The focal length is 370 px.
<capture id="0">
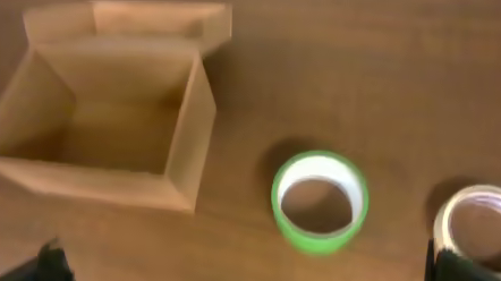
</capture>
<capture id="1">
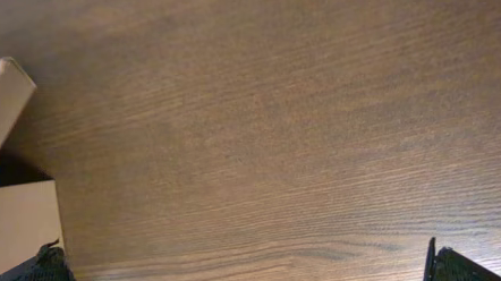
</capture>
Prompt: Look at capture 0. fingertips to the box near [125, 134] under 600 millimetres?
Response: Yep

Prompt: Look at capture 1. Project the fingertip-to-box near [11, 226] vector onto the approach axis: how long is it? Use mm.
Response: 197

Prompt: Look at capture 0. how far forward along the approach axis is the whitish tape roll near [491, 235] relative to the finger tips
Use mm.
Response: 221

